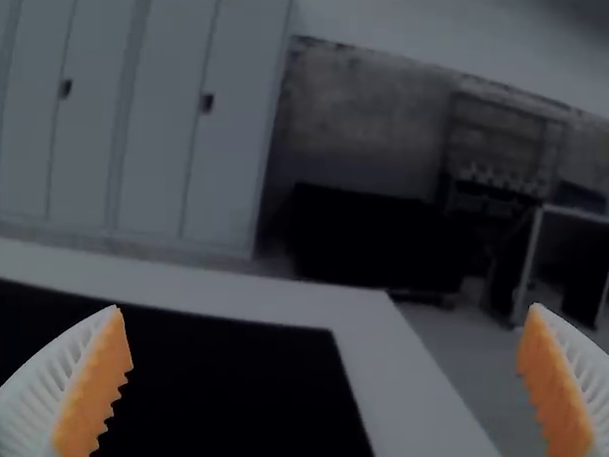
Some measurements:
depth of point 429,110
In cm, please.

roughly 415.5 cm

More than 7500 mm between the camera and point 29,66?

no

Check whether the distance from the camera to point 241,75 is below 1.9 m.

no

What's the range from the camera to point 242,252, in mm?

roughly 3787 mm

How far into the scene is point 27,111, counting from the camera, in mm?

roughly 3350 mm

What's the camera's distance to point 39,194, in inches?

roughly 138.5 in

